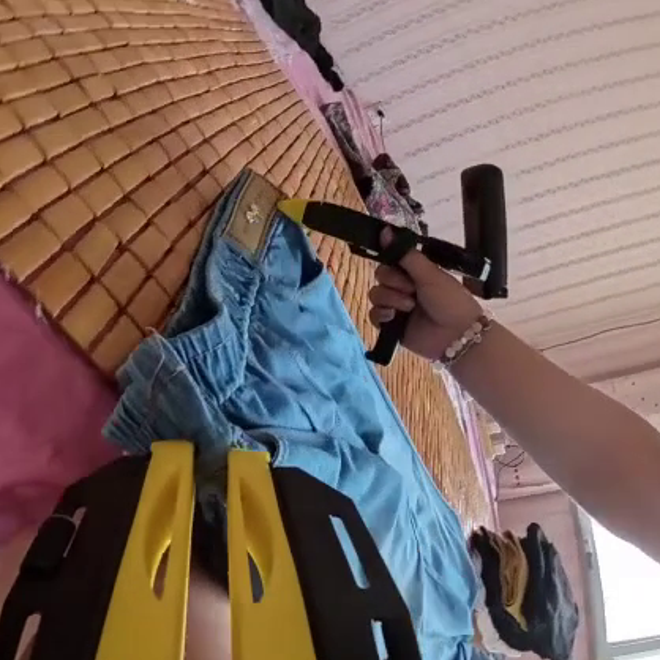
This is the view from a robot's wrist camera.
In the real scene, the point at 343,633 and the point at 108,62 are separated by 0.42 metres, point to point.
The distance between the lens and the point at 466,457 is 1.35 metres.
The point at 161,147 sits 0.35 metres from the camera.
Of the point at 108,62 and the point at 75,370, the more distant from the viewpoint is the point at 108,62.
The image puts the point at 90,329 at a depth of 0.21 metres.
Comparing the point at 343,633 with the point at 499,106, the nearer to the camera is the point at 343,633.
